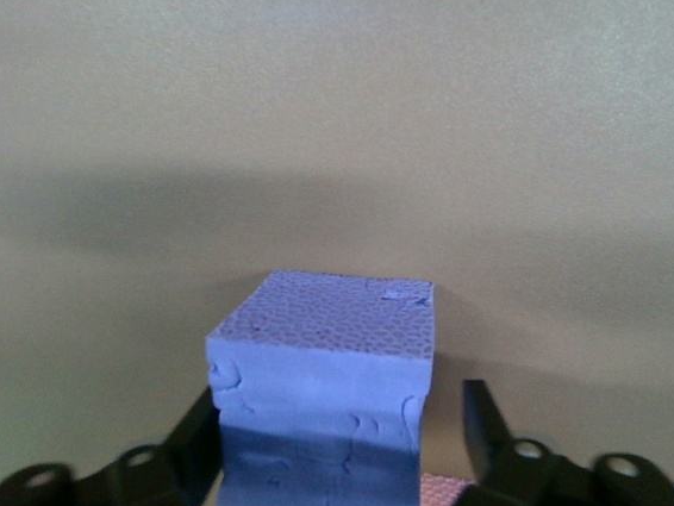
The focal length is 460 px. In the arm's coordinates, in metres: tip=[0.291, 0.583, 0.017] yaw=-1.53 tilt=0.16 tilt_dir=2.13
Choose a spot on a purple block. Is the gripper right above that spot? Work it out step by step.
Purple block: pixel (322, 361)
Going straight down, the gripper lands at: (348, 394)
Gap right in the image ≈ 0.001 m
Gap up in the image ≈ 0.033 m
Image right, in the arm's axes = (cos(yaw), sin(yaw)) = (cos(-1.53), sin(-1.53)) = (0.041, -0.999)
Image up, in the arm's axes = (-sin(yaw), cos(yaw)) = (0.999, 0.041)
Move = gap right × image right + gap up × image up = 0.001 × (0.041, -0.999) + 0.033 × (0.999, 0.041) = (0.033, 0.000) m
New position = tip + move = (0.291, 0.583) + (0.033, 0.000) = (0.324, 0.583) m
Length of the move = √(0.033² + 0.000²) = 0.033 m
Lined up (within 0.02 m)? 0.033 ≥ 0.02, so no
